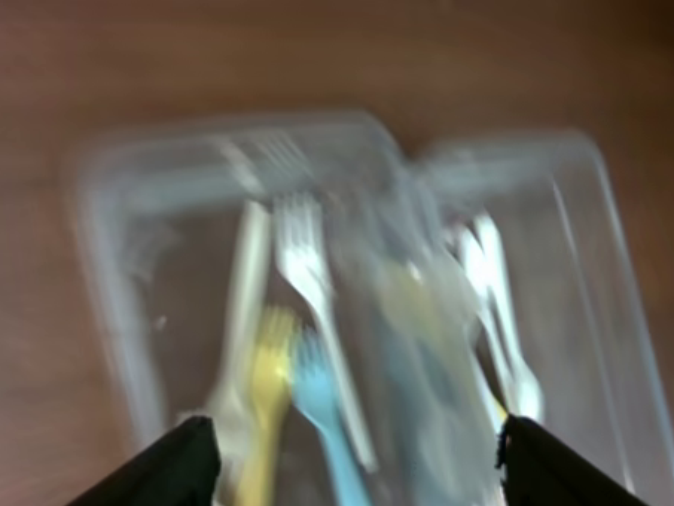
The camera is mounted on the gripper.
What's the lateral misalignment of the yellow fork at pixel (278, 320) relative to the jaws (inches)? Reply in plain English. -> The lateral shift required before the jaws line up with the yellow fork at pixel (278, 320) is 2.0 in left.
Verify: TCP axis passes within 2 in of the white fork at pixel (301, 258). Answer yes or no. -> no
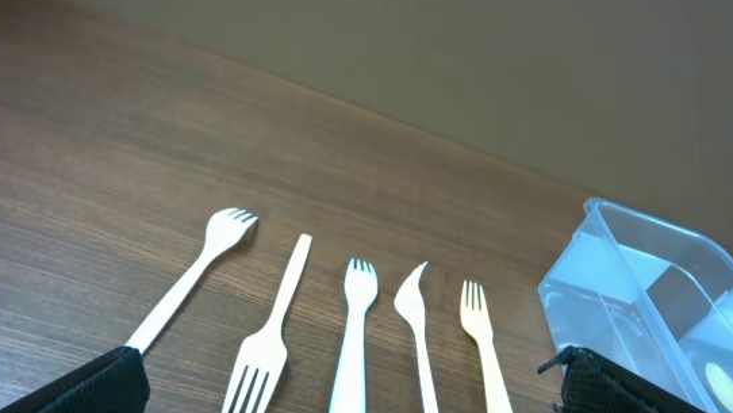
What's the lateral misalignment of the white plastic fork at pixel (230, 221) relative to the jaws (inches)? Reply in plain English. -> The lateral shift required before the jaws line up with the white plastic fork at pixel (230, 221) is 3.8 in left.
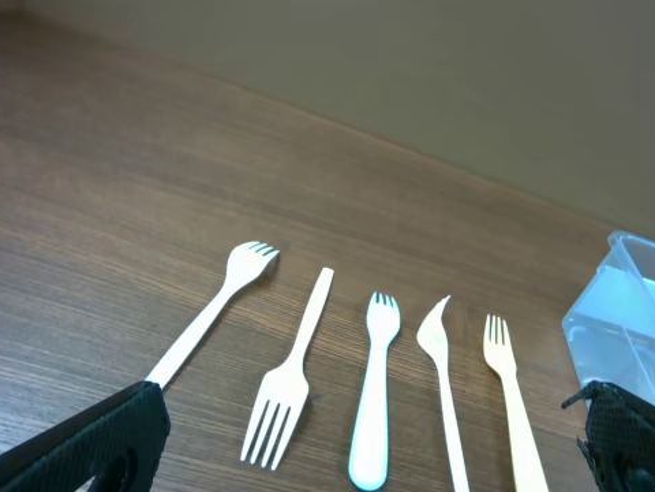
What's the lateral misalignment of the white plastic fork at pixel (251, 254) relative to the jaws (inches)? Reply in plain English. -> The lateral shift required before the jaws line up with the white plastic fork at pixel (251, 254) is 3.8 in left.
